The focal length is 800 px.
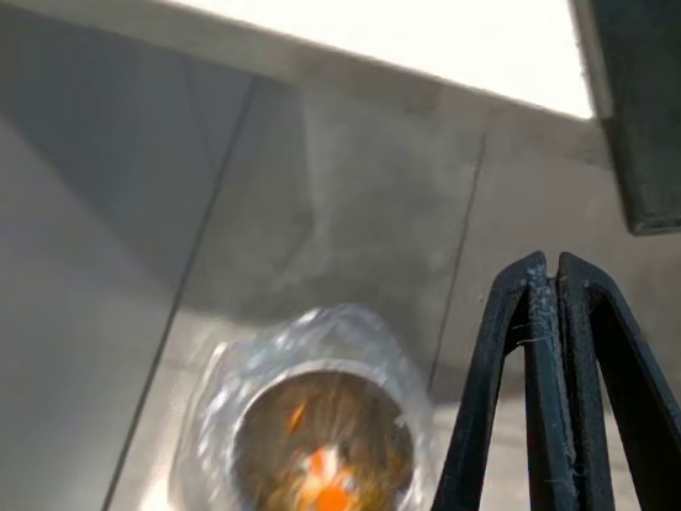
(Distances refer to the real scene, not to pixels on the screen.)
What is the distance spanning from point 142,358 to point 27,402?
0.294 metres

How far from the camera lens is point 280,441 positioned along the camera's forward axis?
0.891 metres

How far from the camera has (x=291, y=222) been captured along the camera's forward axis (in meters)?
1.203

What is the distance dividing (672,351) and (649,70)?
914 millimetres

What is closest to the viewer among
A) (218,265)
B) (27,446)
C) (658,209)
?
(658,209)

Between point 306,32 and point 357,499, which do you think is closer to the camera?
point 306,32

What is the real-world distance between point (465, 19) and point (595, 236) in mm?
923

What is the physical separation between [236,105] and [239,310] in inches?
10.84

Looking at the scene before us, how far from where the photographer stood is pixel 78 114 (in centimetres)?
65.7

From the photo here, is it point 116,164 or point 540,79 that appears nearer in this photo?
point 540,79

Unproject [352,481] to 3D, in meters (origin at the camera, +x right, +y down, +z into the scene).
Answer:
(0.012, 0.242, 0.855)

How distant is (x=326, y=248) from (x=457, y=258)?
0.191m

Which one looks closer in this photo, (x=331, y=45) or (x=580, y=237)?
(x=331, y=45)

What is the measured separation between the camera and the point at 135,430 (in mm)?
1093

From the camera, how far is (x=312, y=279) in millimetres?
1177

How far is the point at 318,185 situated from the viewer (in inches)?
48.23

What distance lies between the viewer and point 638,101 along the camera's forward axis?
344 millimetres

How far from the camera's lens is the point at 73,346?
2.530ft

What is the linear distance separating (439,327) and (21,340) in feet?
2.063

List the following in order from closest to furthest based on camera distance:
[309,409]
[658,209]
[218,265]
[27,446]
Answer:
[658,209] < [27,446] < [309,409] < [218,265]

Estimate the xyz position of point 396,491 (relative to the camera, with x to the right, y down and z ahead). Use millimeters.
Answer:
(57, 243, 817)

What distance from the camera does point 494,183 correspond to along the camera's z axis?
124.1 centimetres

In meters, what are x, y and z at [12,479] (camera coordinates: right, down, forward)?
(-0.266, 0.186, 0.704)
